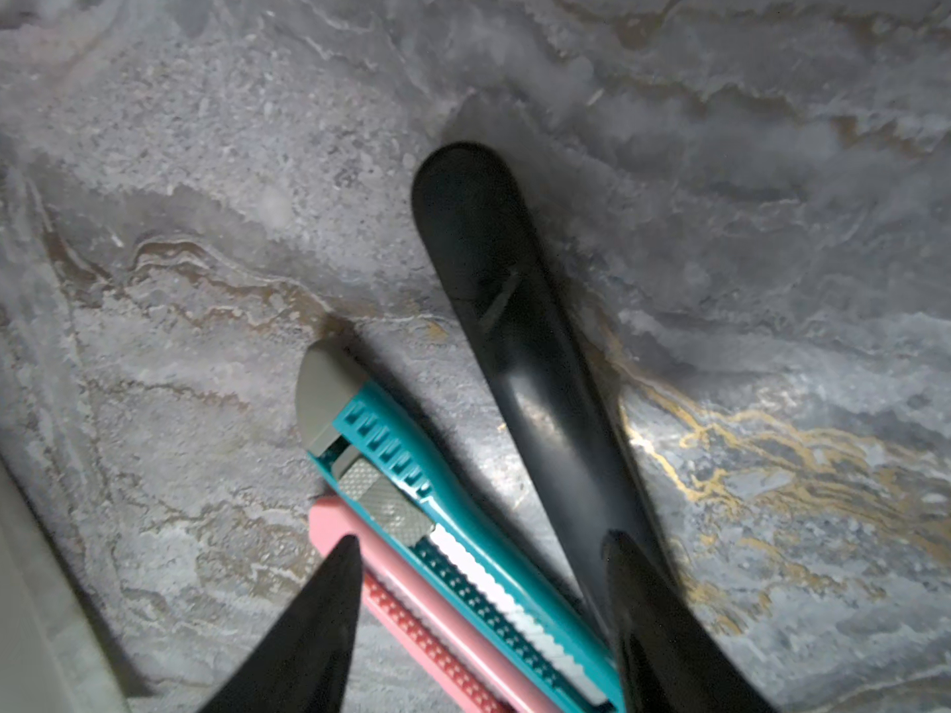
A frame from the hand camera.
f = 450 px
(1) The teal art knife at 416,488 is on the left or the right of the end effector?
Solution: left
(2) Gripper pointing at the black art knife at 519,343 with under 4.5 centimetres of offset from its axis? Reply YES or NO.
Solution: YES
(3) How far ahead along the tool axis is the teal art knife at 416,488 from the TCP in cm?
Solution: 3.7 centimetres
